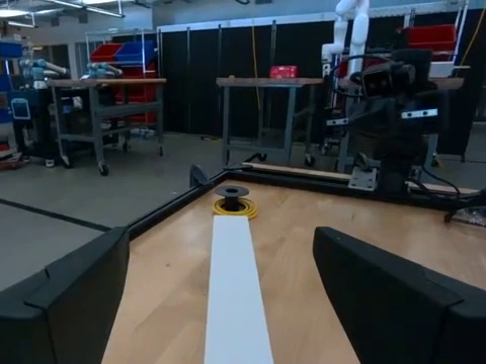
### Before grasping the channel at (234, 288), does the gripper need to go left?
No

### In the direction the gripper is pointing, how far off is the channel at (234, 288)? Use a full sentence.
In the gripper's forward direction, the gap from the tips to the channel at (234, 288) measures 0.141 m.

### To aim at the channel at (234, 288), must I shift up or down in what my camera sees? Use a full sentence.
For the fingers to point right at the channel at (234, 288), the wrist-cam view says move down.

